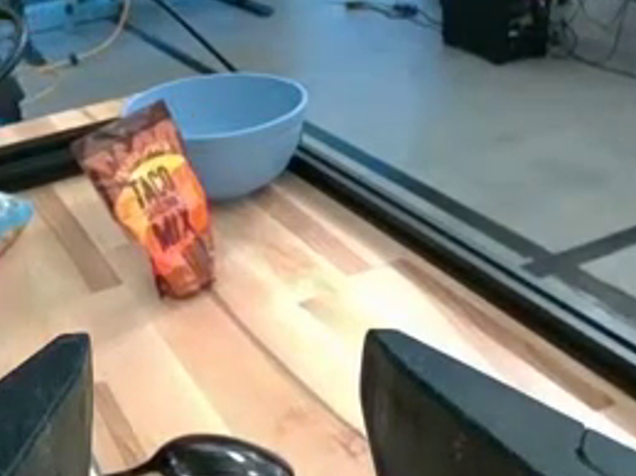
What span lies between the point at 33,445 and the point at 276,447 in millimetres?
343

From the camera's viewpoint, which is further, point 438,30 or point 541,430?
point 438,30

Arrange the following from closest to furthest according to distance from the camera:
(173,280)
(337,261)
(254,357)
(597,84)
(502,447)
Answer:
(502,447) → (254,357) → (173,280) → (337,261) → (597,84)

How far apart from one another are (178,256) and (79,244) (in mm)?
121

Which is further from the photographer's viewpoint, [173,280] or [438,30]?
[438,30]

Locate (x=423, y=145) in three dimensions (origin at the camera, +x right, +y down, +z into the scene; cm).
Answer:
(35.8, -32.6, 294.3)

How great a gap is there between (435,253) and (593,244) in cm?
186.7

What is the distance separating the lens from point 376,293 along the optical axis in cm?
52.3

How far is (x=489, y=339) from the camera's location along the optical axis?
479 mm

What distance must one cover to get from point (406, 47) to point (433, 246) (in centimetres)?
359.1

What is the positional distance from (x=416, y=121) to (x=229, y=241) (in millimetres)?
2643

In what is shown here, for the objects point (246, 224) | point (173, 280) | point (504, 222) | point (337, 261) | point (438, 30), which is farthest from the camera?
point (438, 30)

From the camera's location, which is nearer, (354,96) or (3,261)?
(3,261)

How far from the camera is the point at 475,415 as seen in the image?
0.282 ft

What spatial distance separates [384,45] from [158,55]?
3.637 feet

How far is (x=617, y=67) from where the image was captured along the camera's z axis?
3490 millimetres

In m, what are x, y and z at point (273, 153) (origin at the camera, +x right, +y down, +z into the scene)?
(-0.036, -0.065, 0.620)

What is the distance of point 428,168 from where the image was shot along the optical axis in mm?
2773

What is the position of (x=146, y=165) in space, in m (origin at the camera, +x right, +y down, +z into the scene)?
(-0.110, -0.046, 0.501)

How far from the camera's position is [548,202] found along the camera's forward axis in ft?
8.279

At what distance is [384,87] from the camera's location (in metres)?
3.520

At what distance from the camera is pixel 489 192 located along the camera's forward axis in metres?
2.606

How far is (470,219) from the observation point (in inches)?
96.49
